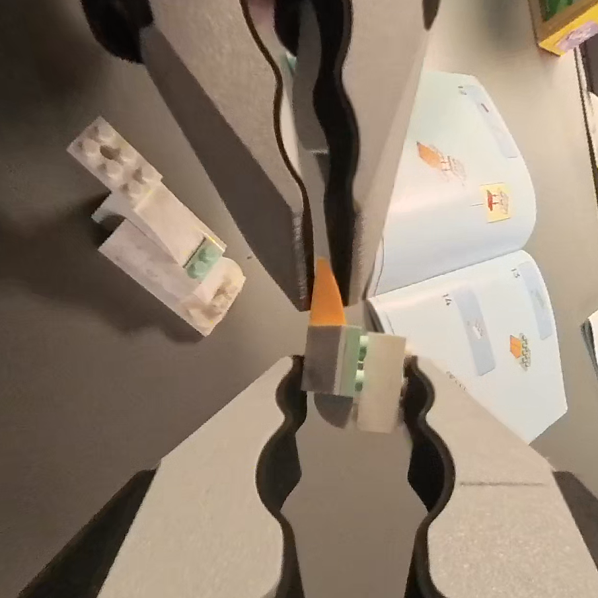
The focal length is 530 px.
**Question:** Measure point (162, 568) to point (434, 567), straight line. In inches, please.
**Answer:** 1.5

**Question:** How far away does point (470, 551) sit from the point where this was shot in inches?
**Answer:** 2.8

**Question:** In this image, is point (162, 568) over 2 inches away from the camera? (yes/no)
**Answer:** Yes

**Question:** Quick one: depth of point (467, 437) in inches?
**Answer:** 3.8

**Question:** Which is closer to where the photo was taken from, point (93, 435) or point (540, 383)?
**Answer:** point (93, 435)

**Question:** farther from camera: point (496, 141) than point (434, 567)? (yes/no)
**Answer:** Yes

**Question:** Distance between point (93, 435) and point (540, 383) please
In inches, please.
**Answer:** 11.7

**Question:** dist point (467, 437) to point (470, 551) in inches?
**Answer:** 1.1

